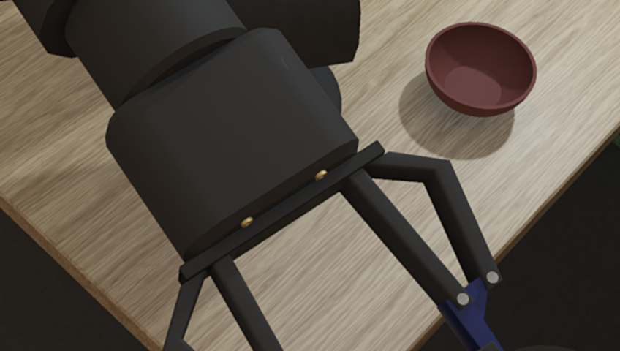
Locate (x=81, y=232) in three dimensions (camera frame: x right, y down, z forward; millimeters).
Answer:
(-161, 40, 667)

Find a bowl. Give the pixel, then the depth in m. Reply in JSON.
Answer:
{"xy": [479, 69], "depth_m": 0.773}

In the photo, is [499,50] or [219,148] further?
[499,50]

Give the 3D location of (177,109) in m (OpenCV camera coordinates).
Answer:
(-0.050, -0.025, 0.354)

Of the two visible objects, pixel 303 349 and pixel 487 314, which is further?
pixel 487 314

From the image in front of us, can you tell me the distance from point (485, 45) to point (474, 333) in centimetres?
44.9

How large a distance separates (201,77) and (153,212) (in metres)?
0.054

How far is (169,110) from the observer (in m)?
0.353

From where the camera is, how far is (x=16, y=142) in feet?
2.312

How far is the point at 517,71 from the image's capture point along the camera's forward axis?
75.8 cm

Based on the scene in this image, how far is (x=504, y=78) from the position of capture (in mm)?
765

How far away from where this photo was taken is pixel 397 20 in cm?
80.1

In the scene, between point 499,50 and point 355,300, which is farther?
point 499,50

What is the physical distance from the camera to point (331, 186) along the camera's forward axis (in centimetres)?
36.5

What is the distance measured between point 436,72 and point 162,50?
17.21 inches

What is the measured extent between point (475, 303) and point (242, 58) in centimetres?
13.0

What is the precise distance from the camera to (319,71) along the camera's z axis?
0.719 metres

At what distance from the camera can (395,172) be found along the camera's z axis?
0.380 m
